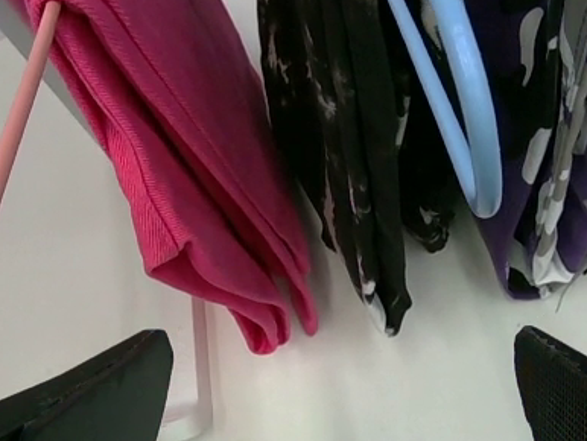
[request] In this picture, how far from the camera is point (180, 377) in m?
[reply] 0.397 m
[request] Compare the depth of point (215, 196) and point (478, 158); which is closer to the camera?
[reply] point (478, 158)
[request] Is point (297, 390) or is point (266, 291) the farther one from the camera?
[reply] point (297, 390)
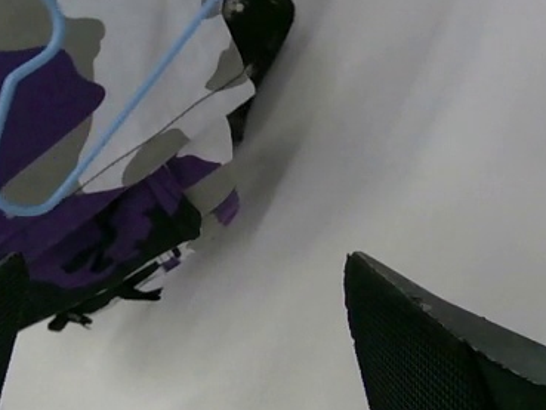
[request] In this picture, how far from the camera is point (101, 267) in m?
[reply] 0.354 m
[request] Compare the depth of point (45, 394) and point (175, 64); which is closer to the camera?
[reply] point (175, 64)
[request] Is point (381, 299) or is point (194, 409) the farther one from the camera?
[reply] point (194, 409)
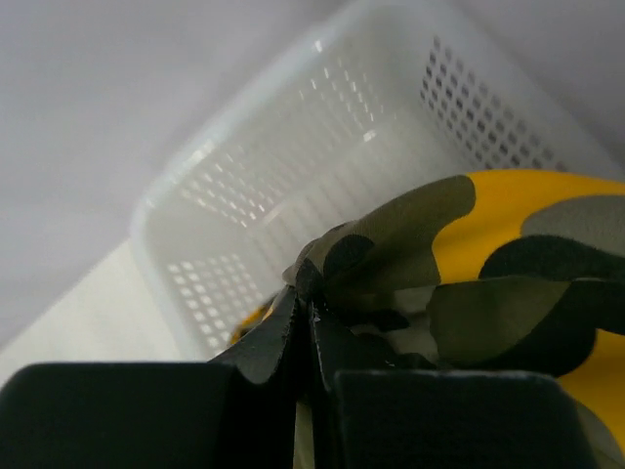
[request] In this picture, how far from the camera is point (513, 63) in m?
[reply] 0.203 m
[request] Compare the depth of point (572, 160) and point (66, 188); which is closer to the camera?
[reply] point (572, 160)
[request] Is point (93, 209) or is point (573, 301) the farther one from the camera?
[reply] point (93, 209)
